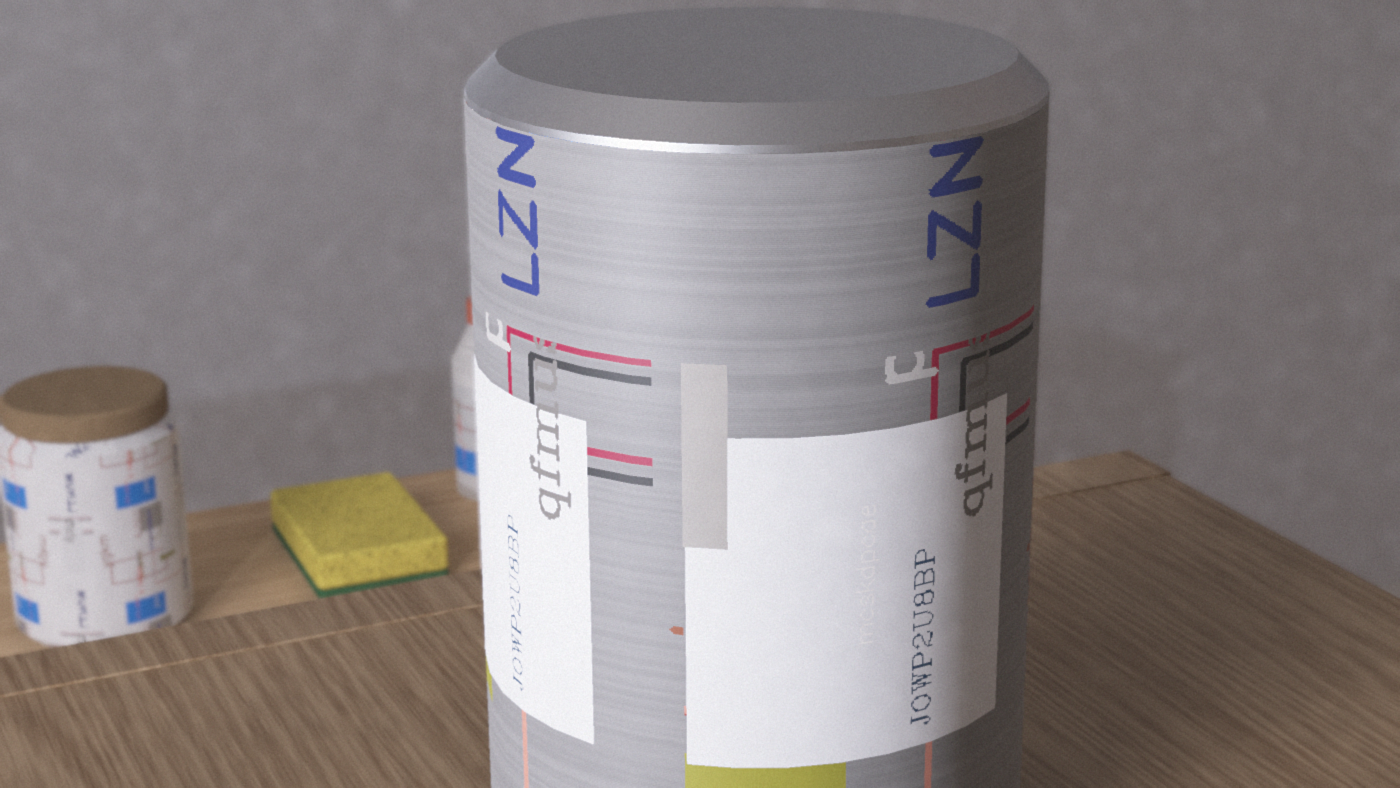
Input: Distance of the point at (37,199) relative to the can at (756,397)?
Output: about 225.5cm
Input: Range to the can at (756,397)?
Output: about 26.9cm
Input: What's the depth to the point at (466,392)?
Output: about 134.3cm
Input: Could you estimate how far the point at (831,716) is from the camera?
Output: about 28.3cm
